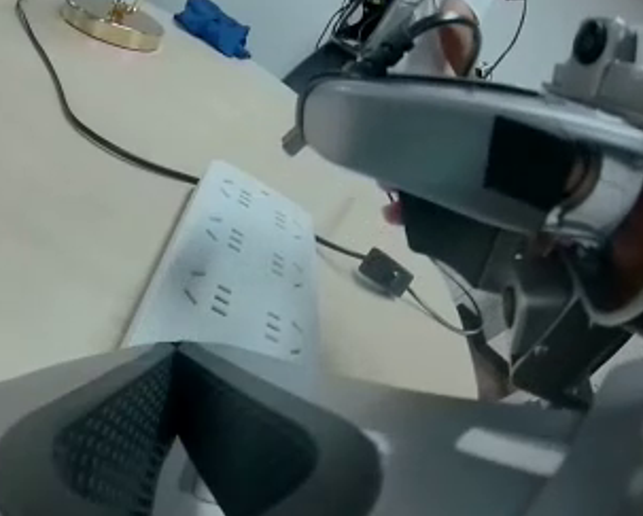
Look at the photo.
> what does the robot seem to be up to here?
it looks like it's working around a power strip on a table, maybe to plug something in.
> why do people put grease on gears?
it cuts down friction and wear so the gears run smoothly and last longer.
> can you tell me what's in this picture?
a close view past a grey gripper of a white power strip on a pale table, with black cables, a gold round base, something blue and another robot arm on the right.
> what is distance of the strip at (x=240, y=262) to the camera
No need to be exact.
164 mm
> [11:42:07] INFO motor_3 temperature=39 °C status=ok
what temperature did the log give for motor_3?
39 °c
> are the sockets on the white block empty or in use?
they look empty
